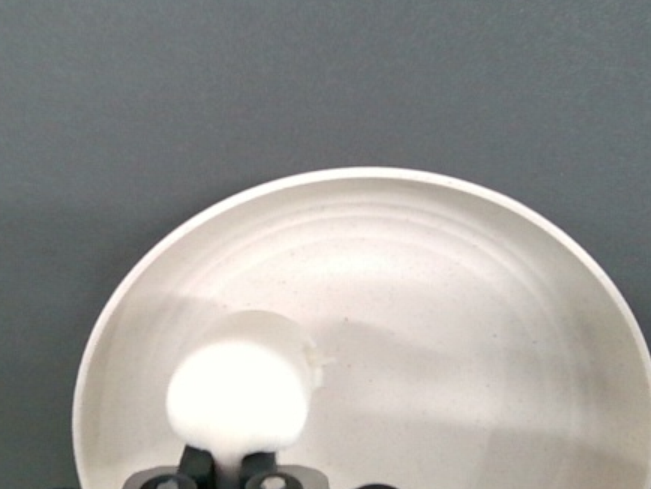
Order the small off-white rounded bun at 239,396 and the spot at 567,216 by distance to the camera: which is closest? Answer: the small off-white rounded bun at 239,396
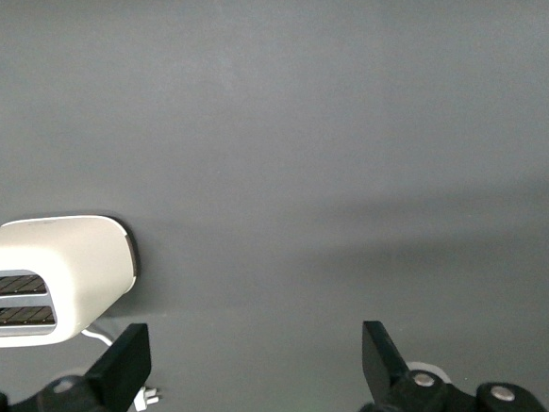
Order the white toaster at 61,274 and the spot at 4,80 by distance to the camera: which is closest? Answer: the white toaster at 61,274
